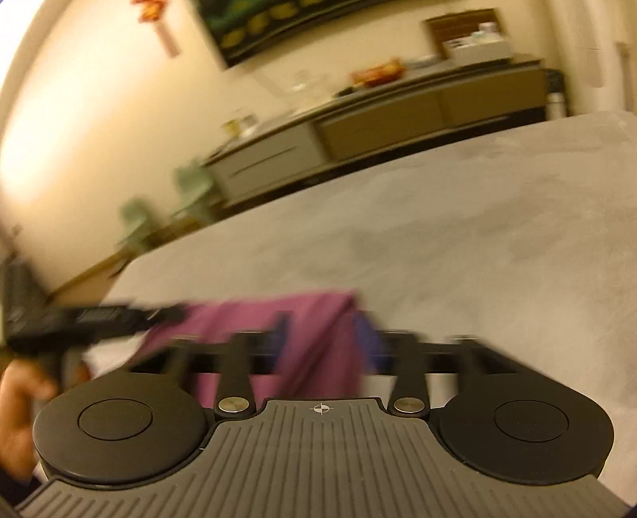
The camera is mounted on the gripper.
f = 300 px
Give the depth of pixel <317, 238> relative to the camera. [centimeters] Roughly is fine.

42

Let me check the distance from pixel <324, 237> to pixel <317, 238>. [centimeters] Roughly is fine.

1

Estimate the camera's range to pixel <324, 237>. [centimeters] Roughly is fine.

42

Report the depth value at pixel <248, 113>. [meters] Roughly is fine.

1.60

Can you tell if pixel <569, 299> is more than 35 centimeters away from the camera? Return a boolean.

false

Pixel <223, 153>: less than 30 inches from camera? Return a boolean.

false

